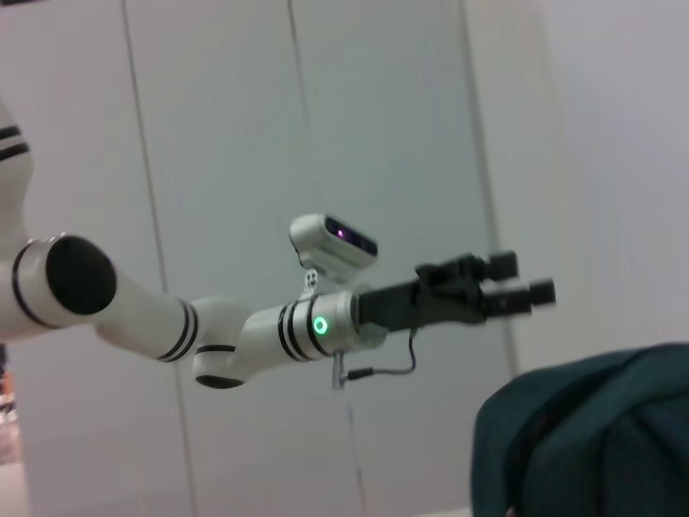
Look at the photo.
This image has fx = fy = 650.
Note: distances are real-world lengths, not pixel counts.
(1) Please estimate how far pixel [138, 416] lies from pixel [520, 248]. Use a full sentence.
Solution: Pixel [520, 248] lies at a distance from pixel [138, 416] of about 95 centimeters.
(2) Please estimate how far pixel [206, 261] lies from pixel [446, 139]. Use a full sentence.
Solution: Pixel [446, 139] lies at a distance from pixel [206, 261] of about 63 centimeters.
(3) Please estimate how far pixel [498, 58] lies from pixel [429, 117]. Use a full sentence.
Solution: Pixel [429, 117] lies at a distance from pixel [498, 58] of about 24 centimeters.
(4) Can you tell if pixel [520, 248] is more than 300 centimeters away from the camera?
Solution: No
(5) Can you tell how far pixel [236, 178] is from the camera? Use a full sentence.
Solution: The depth of pixel [236, 178] is 154 centimeters.
(6) Has pixel [138, 416] got more than 270 centimeters of space between it and the camera?
Solution: No
